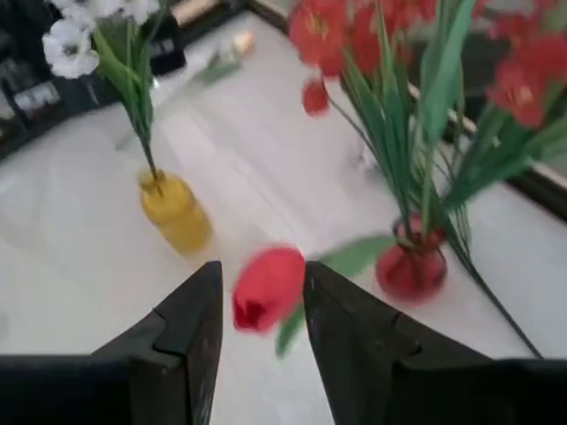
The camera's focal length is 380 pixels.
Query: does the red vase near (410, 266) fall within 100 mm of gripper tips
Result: No.
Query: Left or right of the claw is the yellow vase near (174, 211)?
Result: Left.
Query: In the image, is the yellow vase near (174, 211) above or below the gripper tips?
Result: Above.
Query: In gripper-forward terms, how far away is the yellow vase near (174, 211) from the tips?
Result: Around 12.9 in.
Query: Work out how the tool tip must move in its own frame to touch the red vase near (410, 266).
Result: 6.6 in to the right, then 4.8 in down, then 9.2 in forward.
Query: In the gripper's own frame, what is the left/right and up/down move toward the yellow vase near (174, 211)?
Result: 2.9 in to the left, then 4.0 in down.
